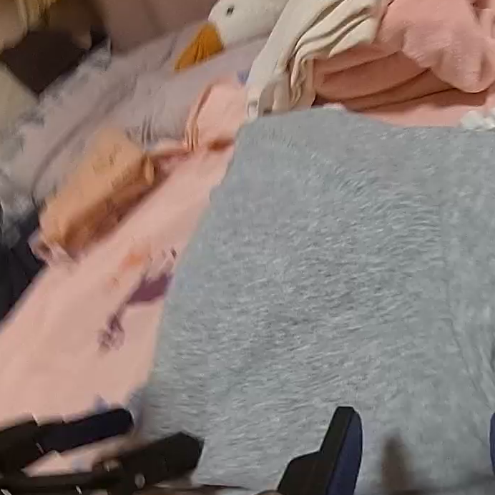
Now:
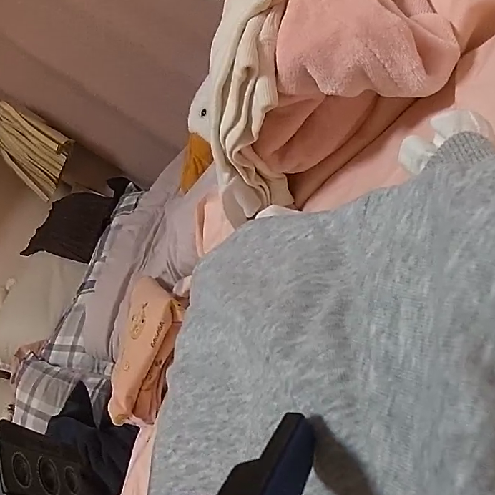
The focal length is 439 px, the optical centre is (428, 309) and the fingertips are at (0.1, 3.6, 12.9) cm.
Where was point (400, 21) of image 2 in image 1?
[481, 37]
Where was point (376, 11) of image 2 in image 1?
[471, 22]
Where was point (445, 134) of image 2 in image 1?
out of view
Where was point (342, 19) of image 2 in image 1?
[448, 14]
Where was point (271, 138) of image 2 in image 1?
[333, 62]
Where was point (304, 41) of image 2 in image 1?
[415, 14]
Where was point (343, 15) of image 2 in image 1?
[450, 12]
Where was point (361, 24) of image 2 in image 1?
[459, 26]
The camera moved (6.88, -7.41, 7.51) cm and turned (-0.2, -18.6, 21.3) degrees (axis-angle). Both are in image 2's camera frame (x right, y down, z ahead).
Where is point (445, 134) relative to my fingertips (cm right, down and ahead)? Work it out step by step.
Match in image 1: out of view, so can't triangulate
Depth ≈ 15.4 cm
Right of the camera ≈ 0.6 cm
Down from the camera ≈ -6.5 cm
Offset = (right, down, depth) − fingertips = (0.6, -6.5, 15.4) − (0.1, 3.6, 12.9) = (0.5, -10.1, 2.5) cm
Between the fingers? no
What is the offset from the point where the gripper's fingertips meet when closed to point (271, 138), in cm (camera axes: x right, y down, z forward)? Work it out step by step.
Match in image 1: (333, 62)
Lens distortion: too large to triangulate
Depth ≈ 29.5 cm
Right of the camera ≈ -11.7 cm
Down from the camera ≈ -12.7 cm
Offset = (right, down, depth) − fingertips = (-11.7, -12.7, 29.5) − (0.1, 3.6, 12.9) = (-11.8, -16.3, 16.6) cm
Between the fingers? no
